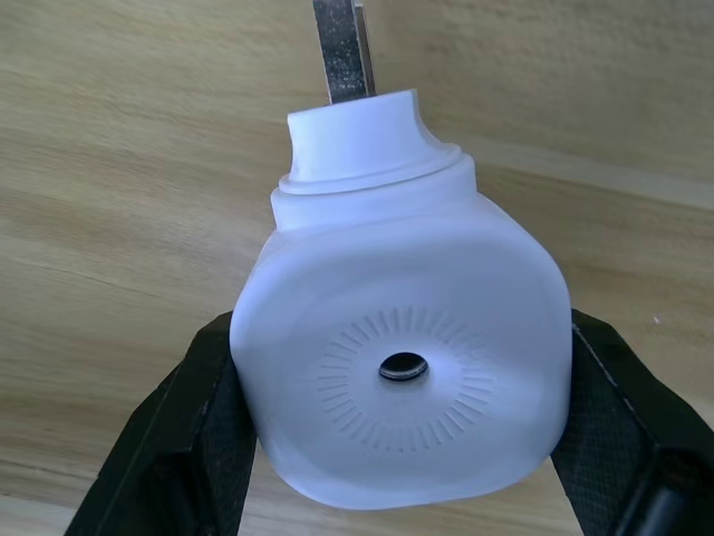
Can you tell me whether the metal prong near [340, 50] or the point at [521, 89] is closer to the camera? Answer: metal prong near [340, 50]
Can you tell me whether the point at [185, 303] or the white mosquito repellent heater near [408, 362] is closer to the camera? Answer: white mosquito repellent heater near [408, 362]
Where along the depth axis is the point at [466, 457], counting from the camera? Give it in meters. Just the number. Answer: 0.078
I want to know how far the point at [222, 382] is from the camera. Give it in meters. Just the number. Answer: 0.071
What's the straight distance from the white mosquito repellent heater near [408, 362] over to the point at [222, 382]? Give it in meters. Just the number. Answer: 0.032
